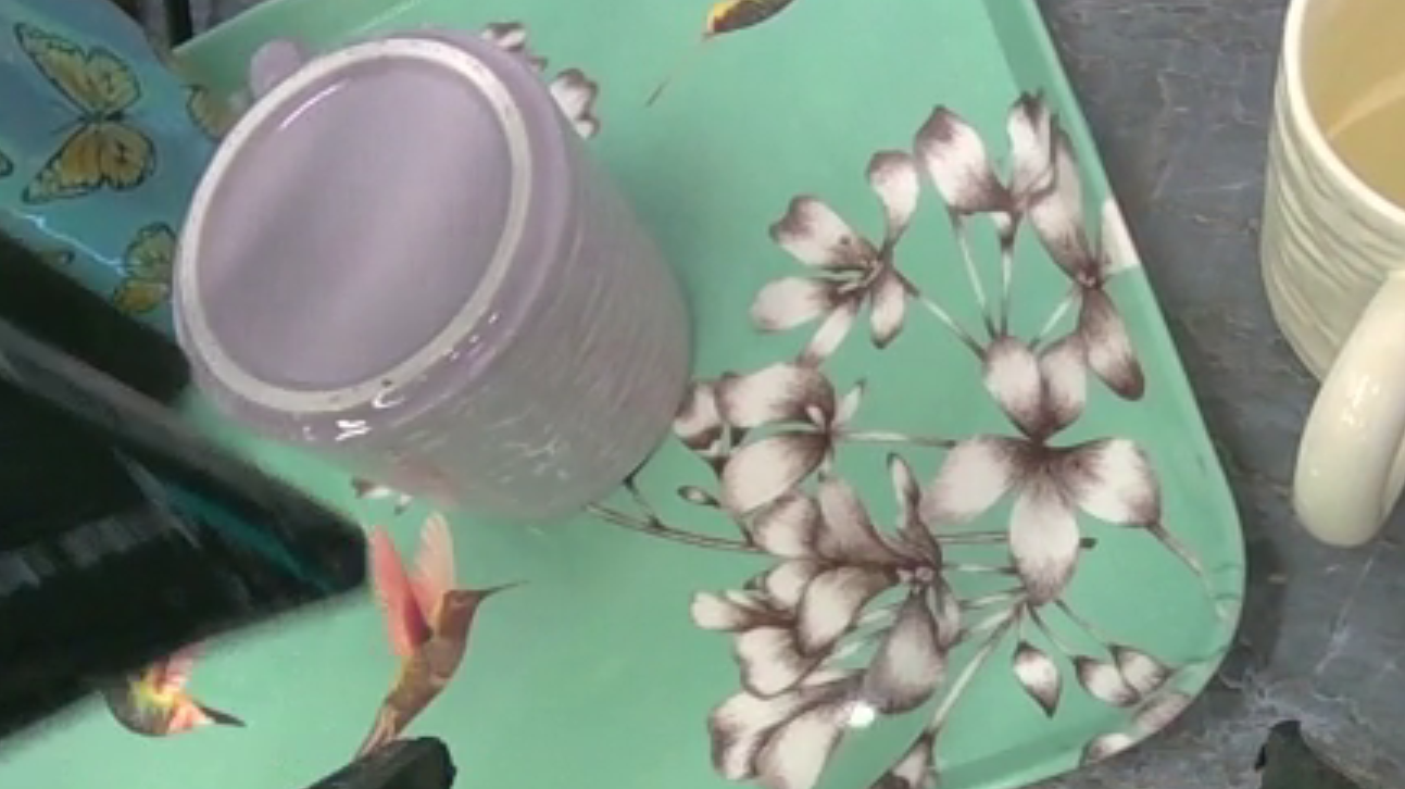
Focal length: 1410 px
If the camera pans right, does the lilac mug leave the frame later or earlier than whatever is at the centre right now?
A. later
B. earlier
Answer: B
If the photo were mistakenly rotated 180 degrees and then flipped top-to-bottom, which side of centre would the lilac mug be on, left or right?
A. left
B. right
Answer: B
